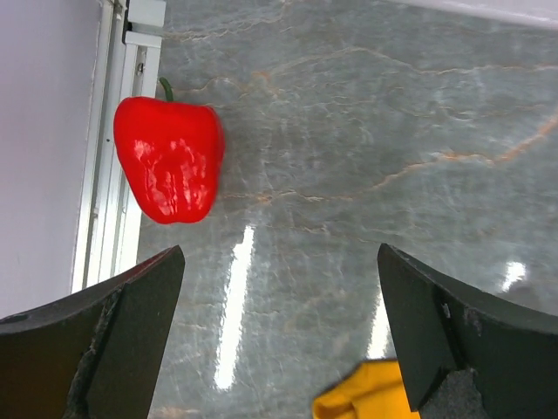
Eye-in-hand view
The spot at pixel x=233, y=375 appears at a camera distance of 30.3 cm.
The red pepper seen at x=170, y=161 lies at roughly 22.6 cm from the camera.
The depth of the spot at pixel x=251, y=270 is 29.4 cm.
